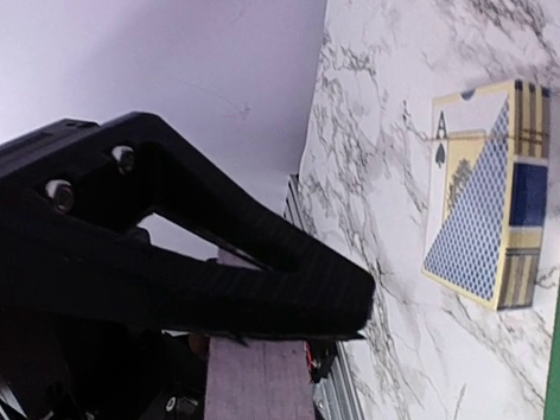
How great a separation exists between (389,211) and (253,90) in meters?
0.327

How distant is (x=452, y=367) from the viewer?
0.646ft

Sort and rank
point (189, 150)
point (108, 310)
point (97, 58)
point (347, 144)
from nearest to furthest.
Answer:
point (108, 310) → point (189, 150) → point (347, 144) → point (97, 58)

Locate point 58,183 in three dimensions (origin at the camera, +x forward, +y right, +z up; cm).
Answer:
(7.8, -4.7, 0.6)

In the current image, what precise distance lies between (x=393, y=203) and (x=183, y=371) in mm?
199

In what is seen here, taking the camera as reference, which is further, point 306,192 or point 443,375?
point 306,192

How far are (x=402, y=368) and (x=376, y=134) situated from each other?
0.177m

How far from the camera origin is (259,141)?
1.963ft

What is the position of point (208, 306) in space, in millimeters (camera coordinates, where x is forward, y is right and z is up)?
(66, -12, -16)

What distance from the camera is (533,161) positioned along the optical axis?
0.138 m

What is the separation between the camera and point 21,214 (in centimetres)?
6.3

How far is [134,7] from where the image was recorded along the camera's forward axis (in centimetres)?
45.4

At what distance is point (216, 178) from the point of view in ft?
0.315

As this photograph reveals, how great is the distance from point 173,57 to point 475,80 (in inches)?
16.57

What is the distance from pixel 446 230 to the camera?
182 mm

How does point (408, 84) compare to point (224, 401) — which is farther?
point (408, 84)

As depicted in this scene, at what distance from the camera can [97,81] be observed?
50.7cm

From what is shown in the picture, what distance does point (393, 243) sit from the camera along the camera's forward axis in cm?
28.4

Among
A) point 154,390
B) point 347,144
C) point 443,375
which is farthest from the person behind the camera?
point 347,144

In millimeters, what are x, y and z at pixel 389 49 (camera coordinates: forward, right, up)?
(289, 85, 122)

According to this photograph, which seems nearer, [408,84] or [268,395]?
[268,395]

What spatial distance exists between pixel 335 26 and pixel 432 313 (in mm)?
325

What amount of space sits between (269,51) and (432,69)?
0.330 m
